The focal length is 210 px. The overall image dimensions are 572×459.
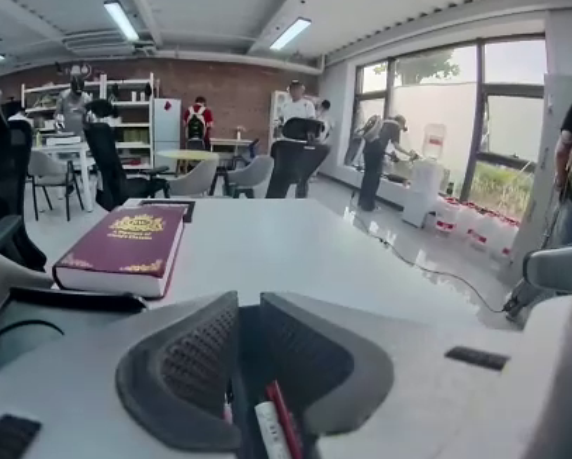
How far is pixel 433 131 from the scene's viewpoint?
2243 millimetres

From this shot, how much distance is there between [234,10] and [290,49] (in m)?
1.828

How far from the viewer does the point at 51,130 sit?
2.016 m

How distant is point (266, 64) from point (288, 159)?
11.445 feet

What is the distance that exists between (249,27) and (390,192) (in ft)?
11.753

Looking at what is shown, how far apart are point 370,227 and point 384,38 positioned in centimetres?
301.8

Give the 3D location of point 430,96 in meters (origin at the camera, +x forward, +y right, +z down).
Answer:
(2.573, 2.280, -1.852)

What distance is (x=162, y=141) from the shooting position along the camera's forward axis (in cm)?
314.1

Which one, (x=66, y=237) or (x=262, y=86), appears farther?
(x=262, y=86)

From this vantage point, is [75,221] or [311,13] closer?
[75,221]

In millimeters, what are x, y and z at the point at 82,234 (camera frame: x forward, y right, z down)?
(1412, -1826, 133)

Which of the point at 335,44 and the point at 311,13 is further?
the point at 335,44

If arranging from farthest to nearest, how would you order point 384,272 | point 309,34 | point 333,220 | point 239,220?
point 309,34 > point 333,220 > point 239,220 > point 384,272

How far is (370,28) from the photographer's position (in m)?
2.462

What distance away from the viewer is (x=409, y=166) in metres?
3.164

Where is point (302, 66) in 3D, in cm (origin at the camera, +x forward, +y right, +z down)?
(378.1, 50.0, -345.0)

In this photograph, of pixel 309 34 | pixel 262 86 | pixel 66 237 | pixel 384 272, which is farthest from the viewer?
pixel 262 86

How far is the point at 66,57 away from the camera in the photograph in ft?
5.976

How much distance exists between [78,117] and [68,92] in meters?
0.404

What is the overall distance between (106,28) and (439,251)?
18.577 ft

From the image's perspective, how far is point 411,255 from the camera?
196.8cm

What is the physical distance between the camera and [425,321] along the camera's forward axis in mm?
283

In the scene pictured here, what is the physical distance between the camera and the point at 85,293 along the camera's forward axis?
0.421 feet
